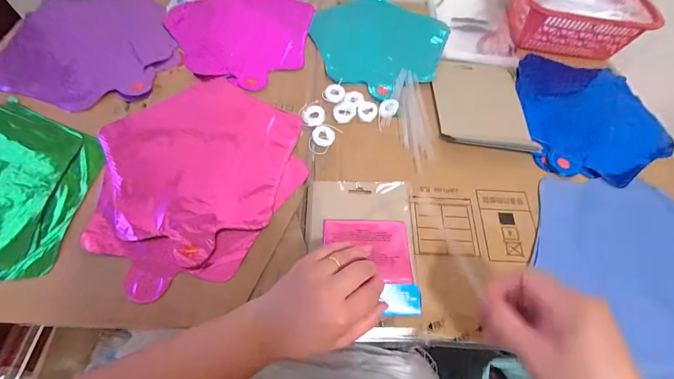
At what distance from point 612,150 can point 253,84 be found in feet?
1.703

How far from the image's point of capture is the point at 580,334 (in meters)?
0.202

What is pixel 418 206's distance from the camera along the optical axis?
0.371 metres

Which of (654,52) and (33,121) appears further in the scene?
(654,52)

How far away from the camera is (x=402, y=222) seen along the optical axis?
35.7 centimetres

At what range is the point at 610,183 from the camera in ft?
1.333

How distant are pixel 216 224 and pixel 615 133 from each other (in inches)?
22.54

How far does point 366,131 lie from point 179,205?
248mm

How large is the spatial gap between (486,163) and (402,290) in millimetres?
209

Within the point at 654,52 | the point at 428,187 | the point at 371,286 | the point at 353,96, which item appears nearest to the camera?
the point at 371,286

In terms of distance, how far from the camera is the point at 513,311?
0.754 feet

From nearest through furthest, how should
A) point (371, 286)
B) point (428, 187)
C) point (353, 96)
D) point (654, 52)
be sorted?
point (371, 286)
point (428, 187)
point (353, 96)
point (654, 52)

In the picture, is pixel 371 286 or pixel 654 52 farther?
pixel 654 52

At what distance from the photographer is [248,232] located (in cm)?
34.0

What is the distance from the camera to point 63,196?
1.146ft

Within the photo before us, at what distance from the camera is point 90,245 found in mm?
318

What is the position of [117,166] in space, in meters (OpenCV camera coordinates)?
(-0.264, -0.028, 0.372)

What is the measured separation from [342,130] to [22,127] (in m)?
0.415

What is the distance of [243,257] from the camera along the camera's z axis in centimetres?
33.0

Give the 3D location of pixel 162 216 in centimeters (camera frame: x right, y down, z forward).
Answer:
(-19.3, 3.0, 34.2)

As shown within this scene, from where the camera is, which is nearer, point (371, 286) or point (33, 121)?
point (371, 286)

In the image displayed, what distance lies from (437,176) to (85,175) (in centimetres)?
42.7

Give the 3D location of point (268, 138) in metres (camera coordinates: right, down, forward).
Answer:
(-0.089, -0.066, 0.400)
